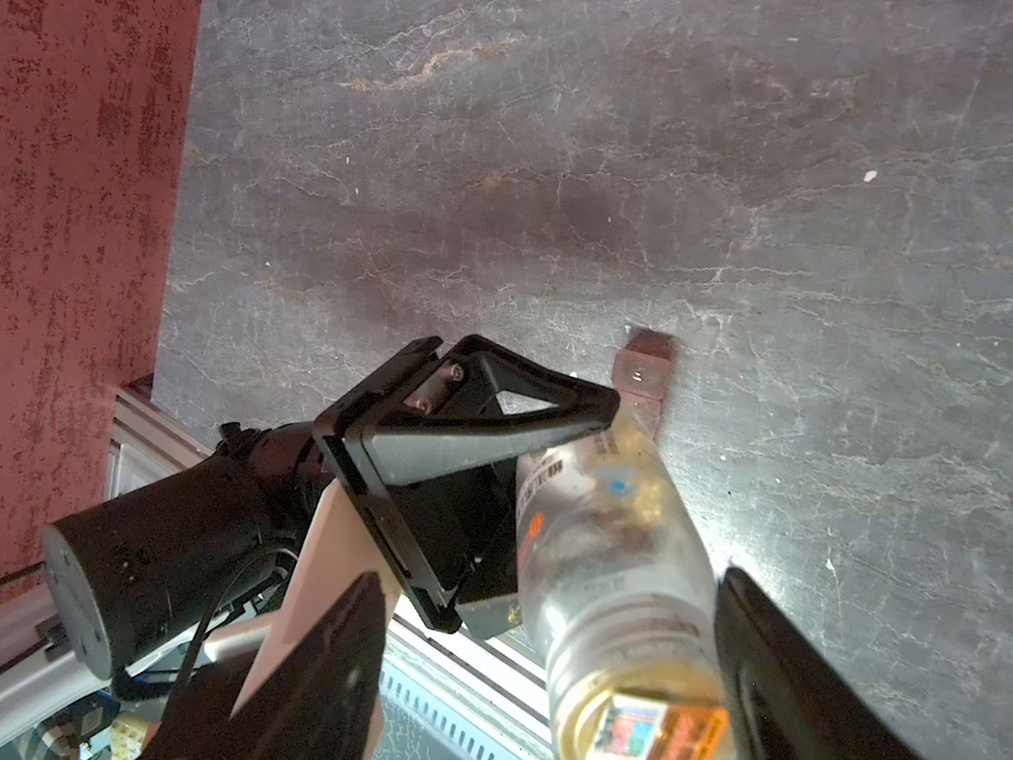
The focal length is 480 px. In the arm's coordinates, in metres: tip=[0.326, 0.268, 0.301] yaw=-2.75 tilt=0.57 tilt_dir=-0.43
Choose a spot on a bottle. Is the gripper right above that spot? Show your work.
Bottle: pixel (614, 568)
Going straight down, the gripper lands at: (572, 553)
Gap right in the picture ≈ 0.010 m
Gap up in the picture ≈ -0.001 m
Picture right, in the arm's axes = (cos(yaw), sin(yaw)) = (cos(-2.75), sin(-2.75)) = (-0.924, -0.382)
Picture up, in the arm's axes = (-sin(yaw), cos(yaw)) = (0.382, -0.924)
Move = gap right × picture right + gap up × picture up = 0.010 × (-0.924, -0.382) + (-0.001) × (0.382, -0.924) = (-0.010, -0.003) m
Target = tip + move = (0.326, 0.268) + (-0.010, -0.003) = (0.316, 0.265) m
Length of the move = √((-0.010)² + (-0.003)²) = 0.010 m
Lined up (within 0.02 m)? 0.010 < 0.02, so yes
